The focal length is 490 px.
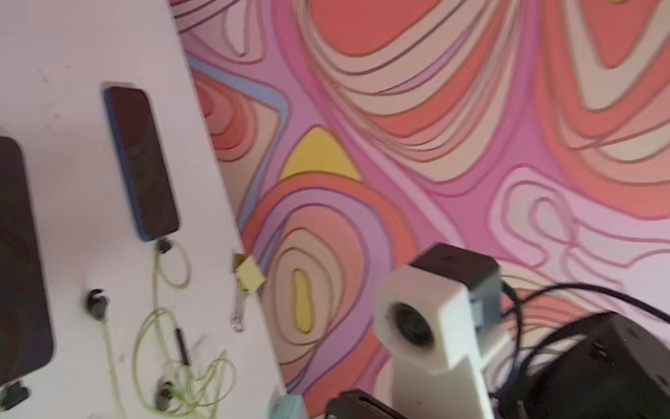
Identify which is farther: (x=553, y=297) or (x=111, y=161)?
(x=553, y=297)

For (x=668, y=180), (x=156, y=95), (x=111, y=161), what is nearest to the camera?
(x=111, y=161)

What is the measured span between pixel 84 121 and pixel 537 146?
534 millimetres

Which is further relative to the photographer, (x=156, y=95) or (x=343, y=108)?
(x=343, y=108)

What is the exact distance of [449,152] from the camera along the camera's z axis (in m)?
0.68

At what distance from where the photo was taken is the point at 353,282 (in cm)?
73.4

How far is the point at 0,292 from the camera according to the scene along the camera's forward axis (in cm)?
26.1

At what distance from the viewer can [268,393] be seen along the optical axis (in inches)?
25.83

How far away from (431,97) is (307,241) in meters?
0.25

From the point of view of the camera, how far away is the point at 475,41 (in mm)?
651

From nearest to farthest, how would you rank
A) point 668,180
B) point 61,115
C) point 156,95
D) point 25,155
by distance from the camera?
point 25,155
point 61,115
point 156,95
point 668,180

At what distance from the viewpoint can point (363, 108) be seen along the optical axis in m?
0.68

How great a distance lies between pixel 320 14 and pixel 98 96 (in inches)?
13.88

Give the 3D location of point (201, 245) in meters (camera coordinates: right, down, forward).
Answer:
(-0.158, 0.039, 0.555)

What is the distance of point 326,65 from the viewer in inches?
26.64

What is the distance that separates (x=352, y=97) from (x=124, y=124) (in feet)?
1.11

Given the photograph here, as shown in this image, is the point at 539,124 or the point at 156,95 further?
the point at 539,124

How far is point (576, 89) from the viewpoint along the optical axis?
2.138 ft

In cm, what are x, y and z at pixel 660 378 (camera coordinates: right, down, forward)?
(13.7, 6.9, 26.3)

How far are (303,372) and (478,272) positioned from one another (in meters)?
0.61

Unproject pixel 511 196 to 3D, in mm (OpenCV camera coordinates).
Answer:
(208, -19, 684)

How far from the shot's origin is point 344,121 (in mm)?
689

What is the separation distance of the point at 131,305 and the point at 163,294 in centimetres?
5.4
